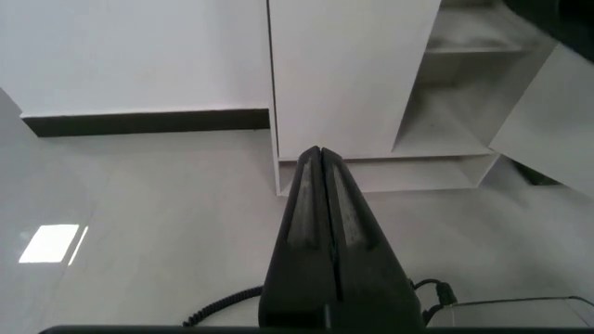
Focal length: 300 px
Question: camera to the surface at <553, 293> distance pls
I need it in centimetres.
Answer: 62.6 centimeters.

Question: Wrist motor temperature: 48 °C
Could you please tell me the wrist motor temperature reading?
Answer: 48 °C

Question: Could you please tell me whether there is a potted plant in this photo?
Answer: No, there isn't.

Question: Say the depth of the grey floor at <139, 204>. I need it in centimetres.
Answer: 74.6 centimeters.

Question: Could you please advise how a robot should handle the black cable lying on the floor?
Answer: Lift it gently, without pulling hard.

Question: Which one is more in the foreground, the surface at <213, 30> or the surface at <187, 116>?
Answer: The surface at <213, 30>.

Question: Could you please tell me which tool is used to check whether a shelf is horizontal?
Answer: A spirit level.

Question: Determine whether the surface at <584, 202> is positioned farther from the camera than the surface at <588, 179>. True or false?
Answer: True.

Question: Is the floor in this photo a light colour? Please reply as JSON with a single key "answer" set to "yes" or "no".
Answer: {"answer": "yes"}

